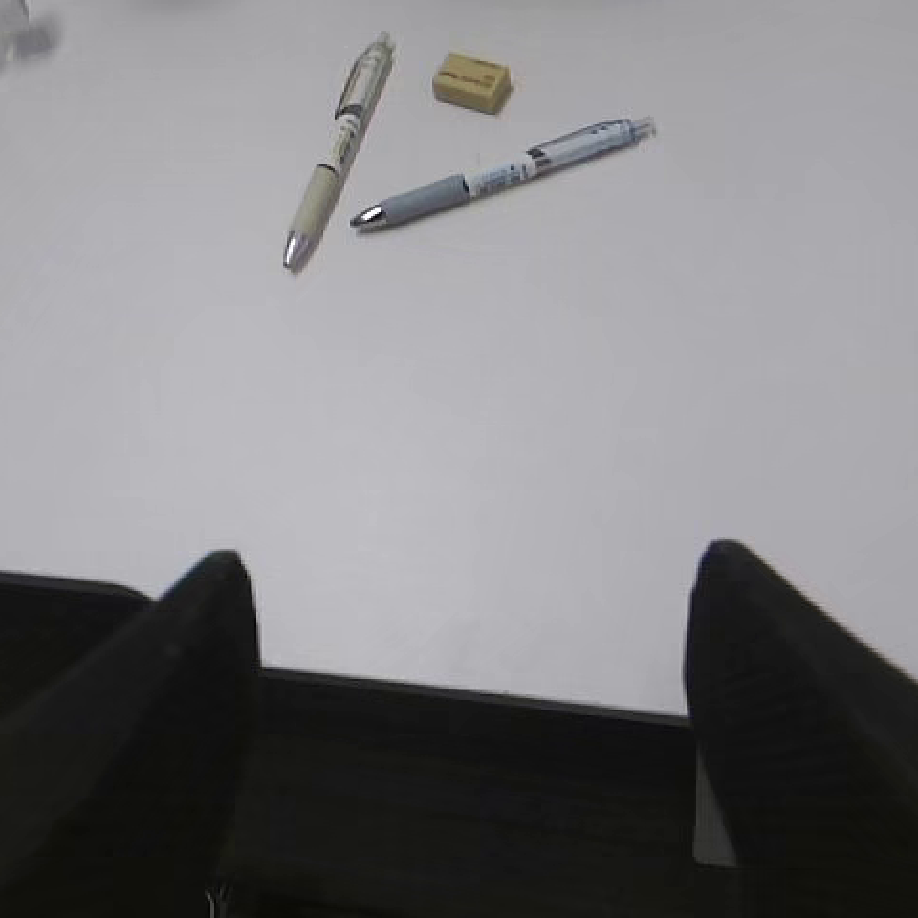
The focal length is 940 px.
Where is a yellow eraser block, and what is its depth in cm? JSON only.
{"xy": [465, 81], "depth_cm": 44.0}
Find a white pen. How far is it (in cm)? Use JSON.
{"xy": [601, 138], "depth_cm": 42.1}
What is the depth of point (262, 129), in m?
0.452
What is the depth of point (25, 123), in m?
0.468
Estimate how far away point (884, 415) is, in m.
0.353
